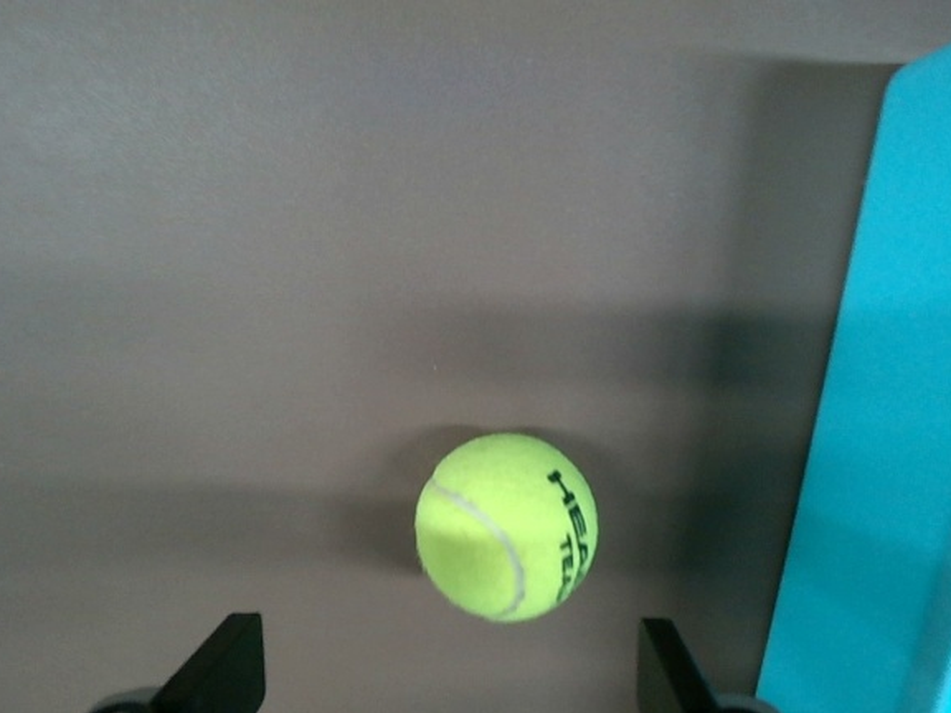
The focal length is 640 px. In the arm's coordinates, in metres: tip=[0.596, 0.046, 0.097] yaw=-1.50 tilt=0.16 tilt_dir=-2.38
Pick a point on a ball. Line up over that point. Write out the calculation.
Ball: pixel (506, 510)
Spot straight below the gripper: (449, 562)
Error right in the picture ≈ 0.018 m
Error up in the picture ≈ 0.018 m
Picture right, in the arm's axes = (cos(yaw), sin(yaw)) = (cos(-1.50), sin(-1.50)) = (0.071, -0.997)
Picture up, in the arm's axes = (-sin(yaw), cos(yaw)) = (0.997, 0.071)
Move = error right × picture right + error up × picture up = 0.018 × (0.071, -0.997) + 0.018 × (0.997, 0.071) = (0.019, -0.017) m
Goal = tip + move = (0.596, 0.046) + (0.019, -0.017) = (0.615, 0.029) m
Distance to move = √(0.019² + (-0.017)²) = 0.025 m
Lined up before moving (within 0.02 m)? 0.025 ≥ 0.02, so no
